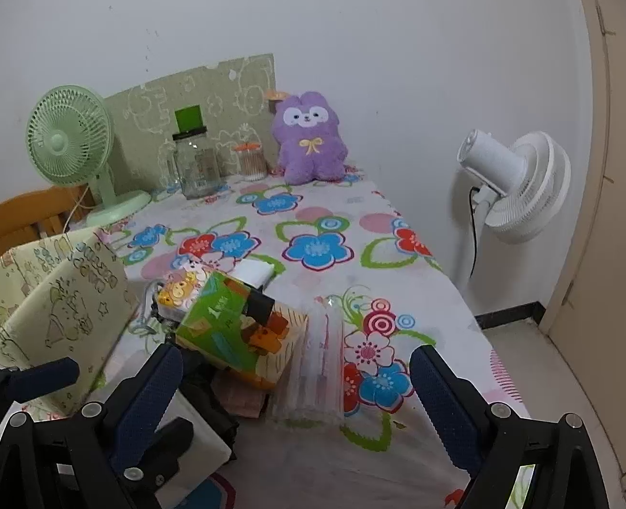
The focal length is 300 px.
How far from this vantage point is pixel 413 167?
70.8 cm

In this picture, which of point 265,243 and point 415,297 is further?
point 265,243

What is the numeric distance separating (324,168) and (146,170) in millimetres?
460

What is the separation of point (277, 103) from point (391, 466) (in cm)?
65.4

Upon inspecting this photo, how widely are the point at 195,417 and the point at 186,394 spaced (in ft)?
0.062

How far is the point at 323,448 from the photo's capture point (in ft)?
0.477

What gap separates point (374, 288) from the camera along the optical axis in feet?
0.886

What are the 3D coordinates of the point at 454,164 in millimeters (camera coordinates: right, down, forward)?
(384, -243, 709)

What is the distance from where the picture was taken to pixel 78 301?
0.181m

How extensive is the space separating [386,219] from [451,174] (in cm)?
46.1

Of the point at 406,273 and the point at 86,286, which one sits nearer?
the point at 86,286

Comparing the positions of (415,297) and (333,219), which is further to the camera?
(333,219)

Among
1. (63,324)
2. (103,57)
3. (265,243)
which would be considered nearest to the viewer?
(63,324)

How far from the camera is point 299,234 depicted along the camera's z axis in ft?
1.236

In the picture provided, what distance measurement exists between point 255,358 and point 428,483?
0.421ft

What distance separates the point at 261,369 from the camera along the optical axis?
0.551 ft

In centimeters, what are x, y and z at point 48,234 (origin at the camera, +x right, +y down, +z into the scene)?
(-83.5, -7.5, 65.5)

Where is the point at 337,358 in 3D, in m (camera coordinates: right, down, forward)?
(0.017, 0.069, 0.188)

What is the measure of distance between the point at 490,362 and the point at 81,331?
32.0 cm

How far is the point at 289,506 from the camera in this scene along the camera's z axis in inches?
4.50

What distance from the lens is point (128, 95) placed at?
1.780ft

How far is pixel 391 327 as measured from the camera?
226 millimetres

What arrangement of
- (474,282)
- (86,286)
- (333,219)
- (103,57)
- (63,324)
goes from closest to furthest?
(63,324), (86,286), (333,219), (103,57), (474,282)
